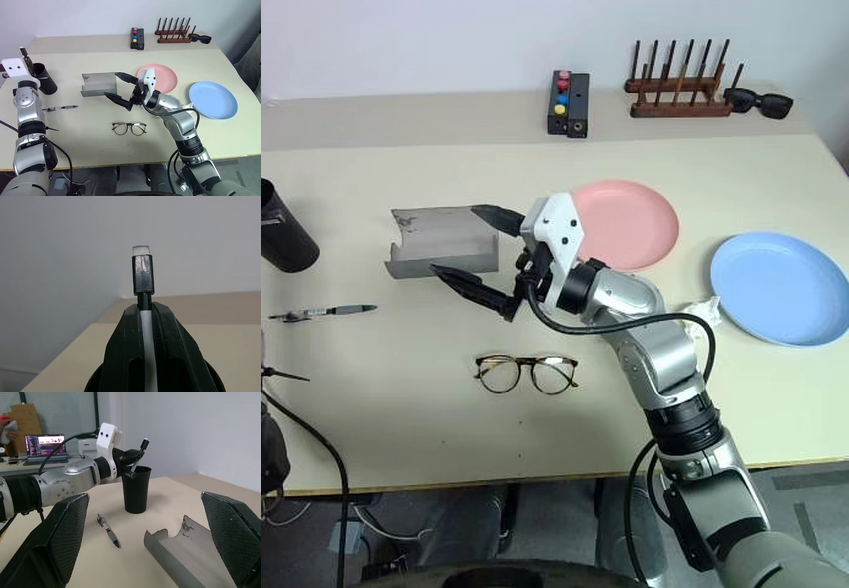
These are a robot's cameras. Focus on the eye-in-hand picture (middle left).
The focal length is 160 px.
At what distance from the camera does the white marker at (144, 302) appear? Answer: 0.099 m
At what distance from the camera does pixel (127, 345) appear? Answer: 0.060 m
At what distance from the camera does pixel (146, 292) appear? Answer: 0.100 m
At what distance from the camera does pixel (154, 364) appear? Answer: 0.080 m
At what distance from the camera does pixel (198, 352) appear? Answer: 0.060 m
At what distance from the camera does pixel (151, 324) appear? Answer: 0.092 m
